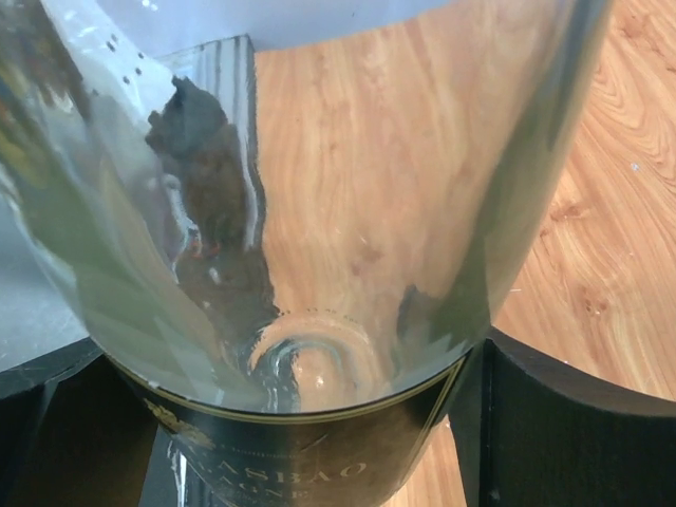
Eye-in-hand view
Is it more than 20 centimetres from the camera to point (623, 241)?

Yes

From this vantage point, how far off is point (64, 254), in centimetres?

Around 6.9 centimetres

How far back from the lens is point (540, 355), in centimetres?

Around 9.6 centimetres

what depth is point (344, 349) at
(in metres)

Around 0.076 metres

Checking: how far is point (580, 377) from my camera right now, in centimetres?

Around 8.4 centimetres

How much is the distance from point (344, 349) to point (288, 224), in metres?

Around 0.025 metres

